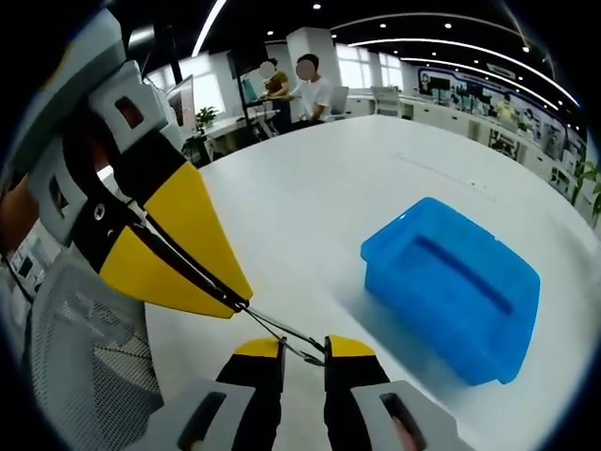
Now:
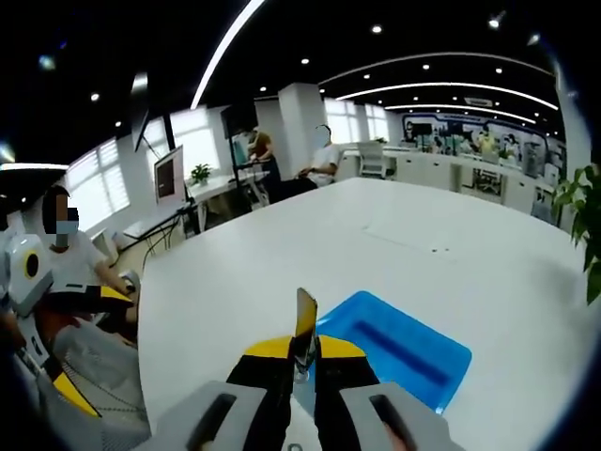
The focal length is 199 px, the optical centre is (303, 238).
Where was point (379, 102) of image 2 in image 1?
[395, 52]
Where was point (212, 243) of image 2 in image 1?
[224, 172]
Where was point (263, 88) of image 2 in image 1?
[270, 32]
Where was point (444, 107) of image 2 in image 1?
[464, 68]
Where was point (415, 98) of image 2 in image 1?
[433, 53]
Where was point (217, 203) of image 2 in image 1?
[223, 144]
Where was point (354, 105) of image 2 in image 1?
[368, 53]
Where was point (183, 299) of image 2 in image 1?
hidden
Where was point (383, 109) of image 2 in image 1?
[398, 59]
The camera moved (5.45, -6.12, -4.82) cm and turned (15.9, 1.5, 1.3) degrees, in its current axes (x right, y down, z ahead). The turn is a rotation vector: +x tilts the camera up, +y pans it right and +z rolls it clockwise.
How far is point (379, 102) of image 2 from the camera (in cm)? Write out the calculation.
Same point in image 1: (395, 52)
Lens distortion: too large to triangulate
Depth by eye: about 438.7 cm
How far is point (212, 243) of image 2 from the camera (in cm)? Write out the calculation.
Same point in image 1: (224, 172)
Lens distortion: too large to triangulate
Depth by eye: about 58.3 cm
